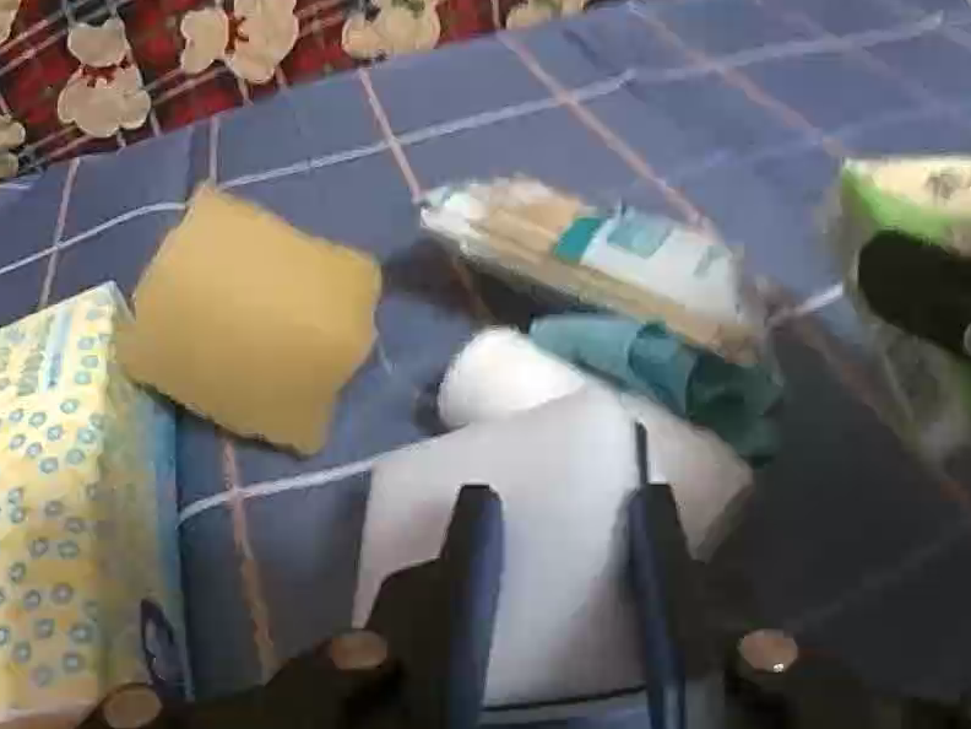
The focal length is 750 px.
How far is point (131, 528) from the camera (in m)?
0.150
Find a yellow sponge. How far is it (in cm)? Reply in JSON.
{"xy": [251, 316], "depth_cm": 18.0}
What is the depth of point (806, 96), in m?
0.354
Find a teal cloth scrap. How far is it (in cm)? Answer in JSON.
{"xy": [662, 358], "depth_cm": 17.8}
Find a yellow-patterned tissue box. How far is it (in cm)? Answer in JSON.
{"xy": [0, 524], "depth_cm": 12.3}
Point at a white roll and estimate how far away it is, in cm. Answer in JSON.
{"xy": [500, 376], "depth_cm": 18.2}
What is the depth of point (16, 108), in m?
0.327
